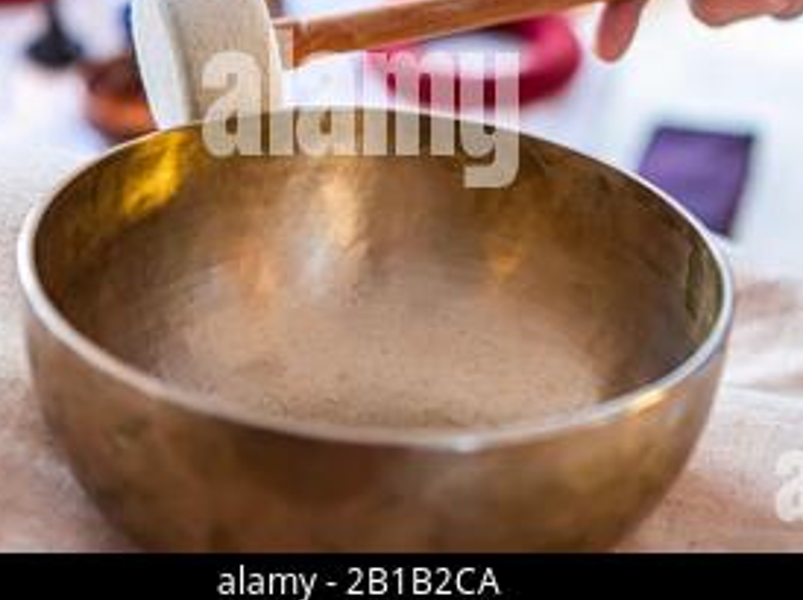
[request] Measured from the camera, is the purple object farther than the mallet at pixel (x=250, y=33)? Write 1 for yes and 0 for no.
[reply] 1
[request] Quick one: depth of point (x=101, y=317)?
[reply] 92.4 cm
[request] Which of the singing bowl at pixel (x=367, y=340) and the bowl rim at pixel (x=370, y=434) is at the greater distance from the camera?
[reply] The singing bowl
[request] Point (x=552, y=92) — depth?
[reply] 164.2 cm
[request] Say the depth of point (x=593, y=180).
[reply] 93.1 cm
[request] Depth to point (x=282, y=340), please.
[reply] 96.1 cm
